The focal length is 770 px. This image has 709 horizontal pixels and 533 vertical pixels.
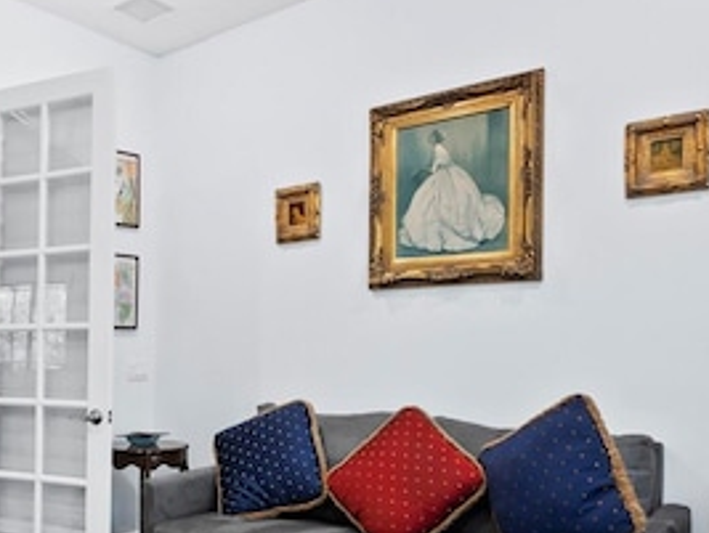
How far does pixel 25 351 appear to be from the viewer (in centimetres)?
320

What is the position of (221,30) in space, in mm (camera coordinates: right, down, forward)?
(-734, -1241, 4183)

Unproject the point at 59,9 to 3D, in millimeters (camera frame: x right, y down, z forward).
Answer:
(-1485, -1289, 3780)

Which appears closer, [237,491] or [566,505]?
[566,505]

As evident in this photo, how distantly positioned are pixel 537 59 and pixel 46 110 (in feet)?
6.60

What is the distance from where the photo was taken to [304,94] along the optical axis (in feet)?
12.8

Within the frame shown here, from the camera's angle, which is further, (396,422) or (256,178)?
(256,178)

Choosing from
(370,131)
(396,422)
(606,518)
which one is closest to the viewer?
(606,518)

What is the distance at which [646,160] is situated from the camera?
307 centimetres

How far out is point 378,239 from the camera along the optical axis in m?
3.56

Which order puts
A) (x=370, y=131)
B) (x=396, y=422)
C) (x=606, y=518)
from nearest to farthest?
(x=606, y=518), (x=396, y=422), (x=370, y=131)

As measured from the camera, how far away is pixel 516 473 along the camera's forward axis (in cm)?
264

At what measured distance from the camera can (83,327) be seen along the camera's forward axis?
3.11 m

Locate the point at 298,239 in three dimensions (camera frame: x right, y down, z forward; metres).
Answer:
(-0.30, -0.12, 3.79)

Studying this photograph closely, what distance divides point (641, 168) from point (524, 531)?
4.45ft

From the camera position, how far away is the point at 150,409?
4.16 meters

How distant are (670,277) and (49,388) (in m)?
2.43

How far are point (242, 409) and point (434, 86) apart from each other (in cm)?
175

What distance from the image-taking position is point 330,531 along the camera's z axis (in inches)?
113

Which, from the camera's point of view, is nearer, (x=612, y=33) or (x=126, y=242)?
(x=612, y=33)

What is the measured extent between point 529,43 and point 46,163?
2.02 m

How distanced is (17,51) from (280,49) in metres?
1.30

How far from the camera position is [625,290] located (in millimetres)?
3066
